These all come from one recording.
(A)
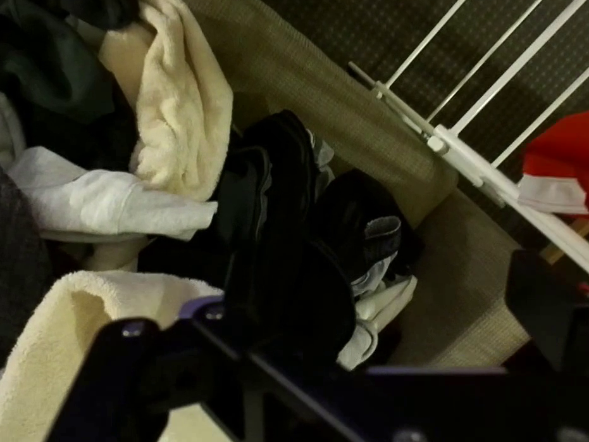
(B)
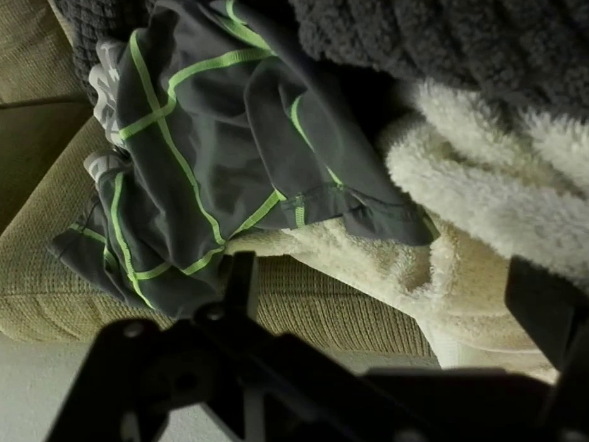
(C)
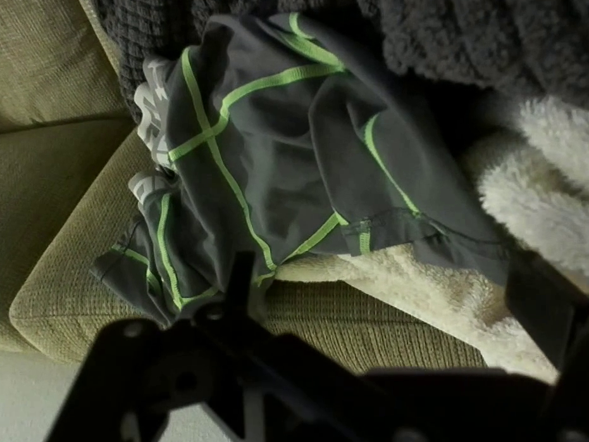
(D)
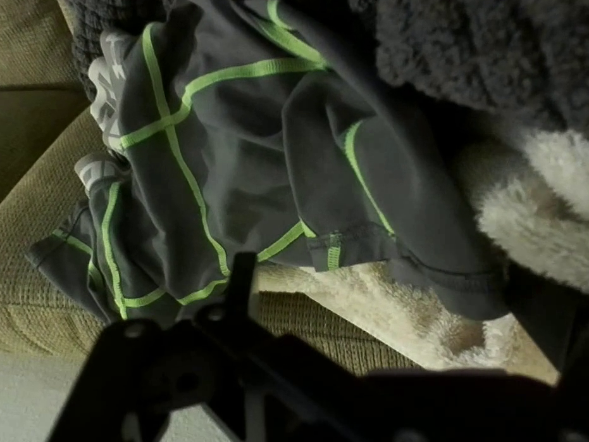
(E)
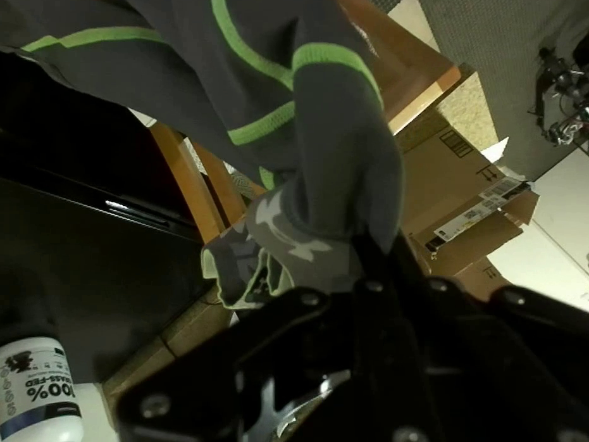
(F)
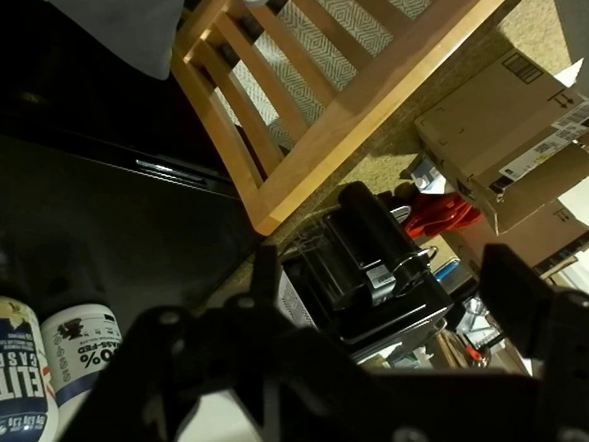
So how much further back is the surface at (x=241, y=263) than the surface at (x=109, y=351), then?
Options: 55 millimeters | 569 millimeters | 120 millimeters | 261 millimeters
261 millimeters

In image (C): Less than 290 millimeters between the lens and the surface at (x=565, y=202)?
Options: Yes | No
Yes

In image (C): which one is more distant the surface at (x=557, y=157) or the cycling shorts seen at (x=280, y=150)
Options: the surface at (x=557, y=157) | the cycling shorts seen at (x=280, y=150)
the cycling shorts seen at (x=280, y=150)

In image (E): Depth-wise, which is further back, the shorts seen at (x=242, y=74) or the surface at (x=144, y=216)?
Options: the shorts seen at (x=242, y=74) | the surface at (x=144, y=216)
the surface at (x=144, y=216)

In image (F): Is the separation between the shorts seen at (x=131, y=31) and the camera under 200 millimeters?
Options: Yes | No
No

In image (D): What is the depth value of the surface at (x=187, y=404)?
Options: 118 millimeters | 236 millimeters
118 millimeters

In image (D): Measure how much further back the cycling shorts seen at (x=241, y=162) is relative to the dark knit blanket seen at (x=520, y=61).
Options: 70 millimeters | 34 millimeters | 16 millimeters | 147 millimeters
147 millimeters

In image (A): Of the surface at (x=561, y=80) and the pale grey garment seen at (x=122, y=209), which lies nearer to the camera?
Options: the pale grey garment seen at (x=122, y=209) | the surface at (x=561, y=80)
the pale grey garment seen at (x=122, y=209)

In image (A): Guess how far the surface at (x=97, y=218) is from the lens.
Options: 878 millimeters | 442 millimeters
442 millimeters

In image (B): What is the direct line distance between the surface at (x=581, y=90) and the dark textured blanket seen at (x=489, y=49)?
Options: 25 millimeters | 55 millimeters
25 millimeters

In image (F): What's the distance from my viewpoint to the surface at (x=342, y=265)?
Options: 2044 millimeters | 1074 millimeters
1074 millimeters

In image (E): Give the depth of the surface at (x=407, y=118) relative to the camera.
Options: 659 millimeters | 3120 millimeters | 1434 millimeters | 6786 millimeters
659 millimeters

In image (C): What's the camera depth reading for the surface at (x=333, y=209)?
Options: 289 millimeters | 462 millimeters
289 millimeters

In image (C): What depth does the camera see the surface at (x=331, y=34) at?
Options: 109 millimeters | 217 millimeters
217 millimeters

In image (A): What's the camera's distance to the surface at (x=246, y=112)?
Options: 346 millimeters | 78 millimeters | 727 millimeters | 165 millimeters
727 millimeters

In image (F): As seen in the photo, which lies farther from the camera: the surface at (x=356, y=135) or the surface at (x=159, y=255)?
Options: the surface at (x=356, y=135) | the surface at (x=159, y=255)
the surface at (x=159, y=255)

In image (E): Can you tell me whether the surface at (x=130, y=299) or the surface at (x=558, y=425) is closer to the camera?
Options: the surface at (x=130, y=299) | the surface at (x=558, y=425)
the surface at (x=558, y=425)

